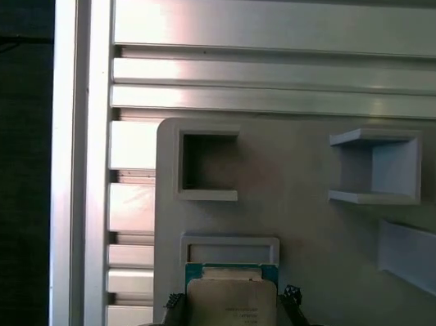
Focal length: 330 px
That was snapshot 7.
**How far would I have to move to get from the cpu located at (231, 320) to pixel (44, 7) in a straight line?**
1213 mm

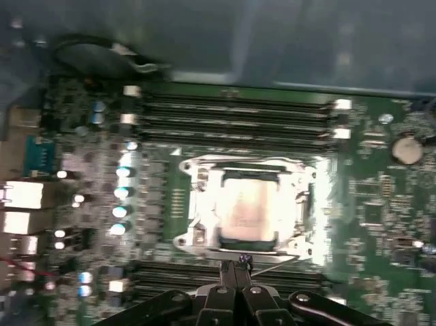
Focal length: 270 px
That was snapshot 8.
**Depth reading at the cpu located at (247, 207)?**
192 mm

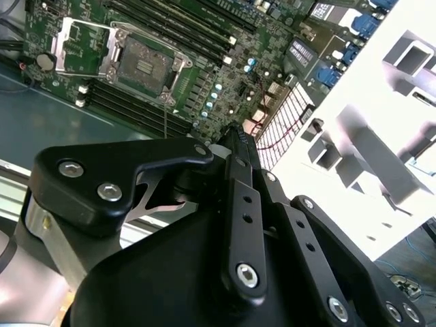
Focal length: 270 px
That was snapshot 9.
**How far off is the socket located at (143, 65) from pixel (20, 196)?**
196 mm

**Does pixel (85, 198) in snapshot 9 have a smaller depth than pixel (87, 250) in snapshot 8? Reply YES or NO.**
YES

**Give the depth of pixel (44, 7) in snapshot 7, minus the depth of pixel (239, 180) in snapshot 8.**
859 mm

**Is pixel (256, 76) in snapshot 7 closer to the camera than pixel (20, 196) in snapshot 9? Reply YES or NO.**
YES

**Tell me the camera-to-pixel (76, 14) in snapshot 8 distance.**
131 mm

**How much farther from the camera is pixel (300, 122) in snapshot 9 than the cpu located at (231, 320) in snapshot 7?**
66 mm

